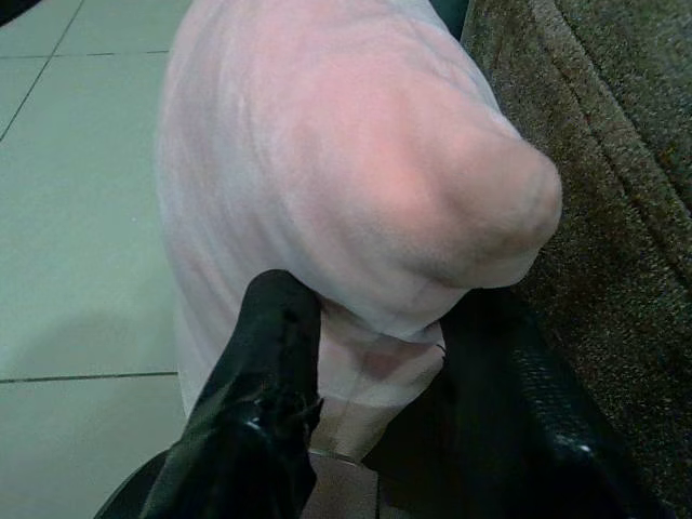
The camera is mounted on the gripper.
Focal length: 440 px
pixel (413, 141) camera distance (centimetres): 6.2
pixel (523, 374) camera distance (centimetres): 6.2
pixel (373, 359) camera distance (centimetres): 10.8
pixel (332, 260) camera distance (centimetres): 7.1
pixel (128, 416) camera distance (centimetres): 42.1
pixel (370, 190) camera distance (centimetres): 6.3
